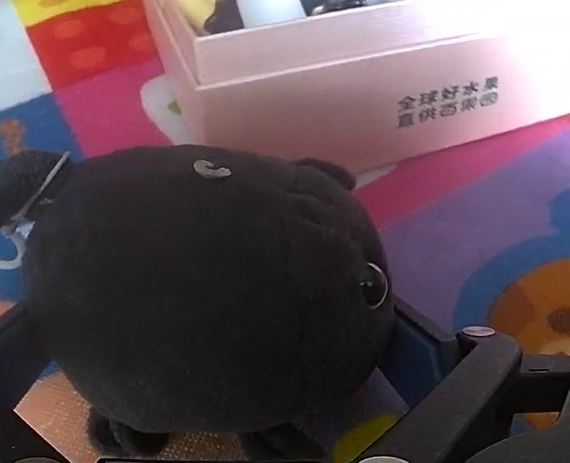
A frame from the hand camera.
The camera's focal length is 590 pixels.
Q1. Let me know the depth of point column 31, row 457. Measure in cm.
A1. 6.4

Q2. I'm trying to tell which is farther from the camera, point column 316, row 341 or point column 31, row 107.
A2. point column 31, row 107

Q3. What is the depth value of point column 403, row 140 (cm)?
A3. 23.4

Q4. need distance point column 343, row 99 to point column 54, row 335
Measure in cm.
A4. 13.8

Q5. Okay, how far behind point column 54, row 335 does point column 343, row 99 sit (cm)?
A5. 9.6

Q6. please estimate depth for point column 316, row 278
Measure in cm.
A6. 11.7

